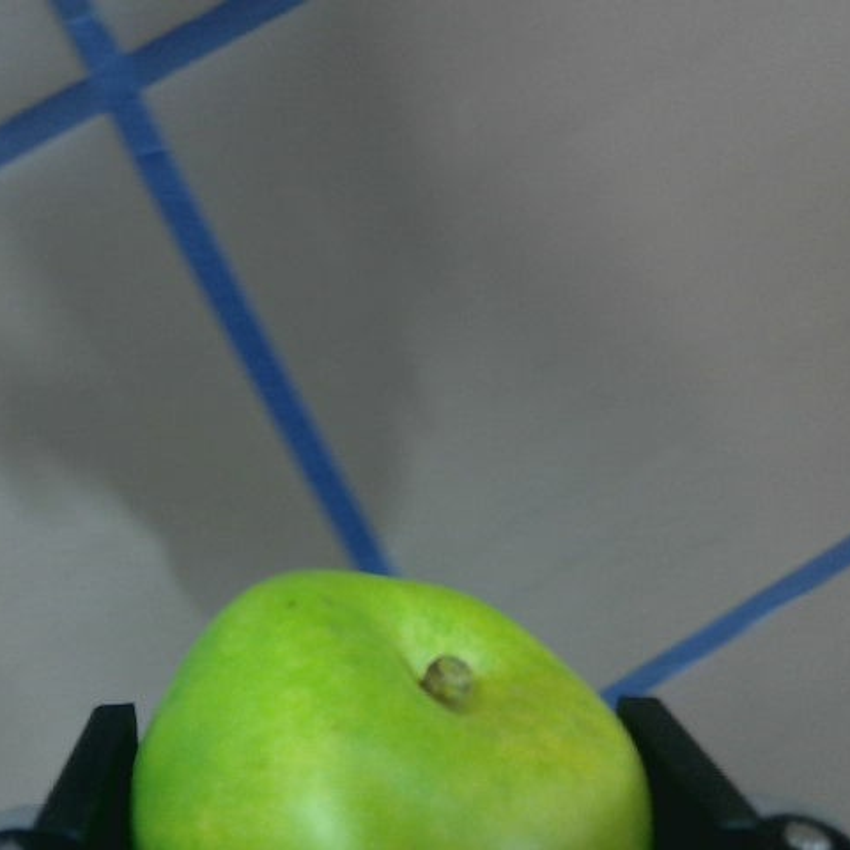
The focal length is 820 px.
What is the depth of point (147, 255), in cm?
24.7
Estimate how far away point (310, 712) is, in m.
0.124
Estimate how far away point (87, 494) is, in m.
0.262
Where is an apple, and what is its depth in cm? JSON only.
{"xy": [351, 709], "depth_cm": 12.4}
